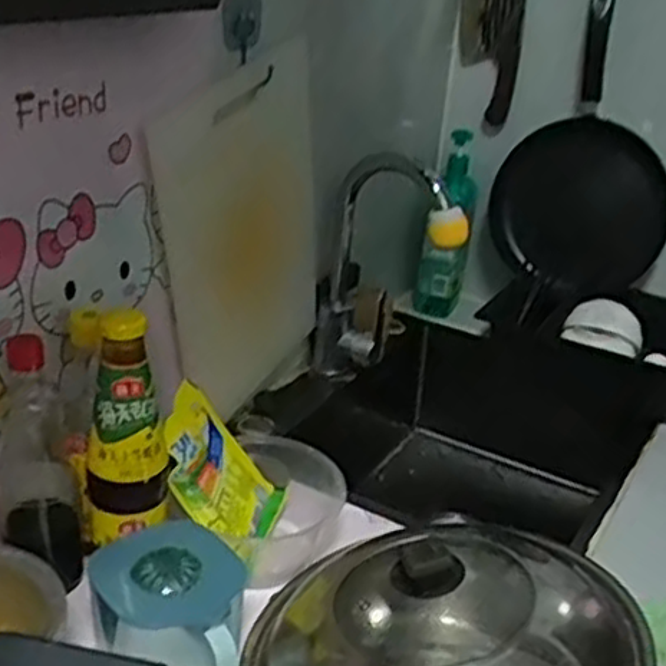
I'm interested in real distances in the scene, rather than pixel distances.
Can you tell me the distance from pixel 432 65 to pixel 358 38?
15.3 cm

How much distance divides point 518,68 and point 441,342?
41.5 centimetres

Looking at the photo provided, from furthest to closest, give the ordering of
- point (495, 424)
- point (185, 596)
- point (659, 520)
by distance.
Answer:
point (495, 424), point (659, 520), point (185, 596)

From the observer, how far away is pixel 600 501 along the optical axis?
1.225 metres

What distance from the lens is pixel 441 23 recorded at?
4.143 ft

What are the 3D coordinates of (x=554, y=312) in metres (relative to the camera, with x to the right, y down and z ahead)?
(0.301, -0.028, 1.210)

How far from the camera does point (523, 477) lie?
1305 mm

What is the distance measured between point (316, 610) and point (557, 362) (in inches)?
23.78

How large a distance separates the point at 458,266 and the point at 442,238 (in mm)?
313

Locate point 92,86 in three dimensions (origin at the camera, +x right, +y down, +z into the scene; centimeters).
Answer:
(-19.8, -20.2, 73.7)

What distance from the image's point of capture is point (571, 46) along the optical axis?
1169mm

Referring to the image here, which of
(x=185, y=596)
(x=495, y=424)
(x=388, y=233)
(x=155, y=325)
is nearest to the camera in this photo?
(x=185, y=596)

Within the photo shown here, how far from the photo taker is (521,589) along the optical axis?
0.741 metres

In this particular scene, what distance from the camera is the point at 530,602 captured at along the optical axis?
2.415ft

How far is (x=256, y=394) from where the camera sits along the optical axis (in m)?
1.089

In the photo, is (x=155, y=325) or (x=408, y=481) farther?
(x=408, y=481)

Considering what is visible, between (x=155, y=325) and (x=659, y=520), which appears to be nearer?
(x=155, y=325)

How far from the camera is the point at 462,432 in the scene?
144.3cm

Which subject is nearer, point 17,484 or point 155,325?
point 17,484

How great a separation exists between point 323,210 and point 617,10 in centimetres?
43.5

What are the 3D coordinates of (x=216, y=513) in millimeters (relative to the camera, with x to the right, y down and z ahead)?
(-106, 164, 808)

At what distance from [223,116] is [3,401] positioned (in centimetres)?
34.5

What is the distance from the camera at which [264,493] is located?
878mm
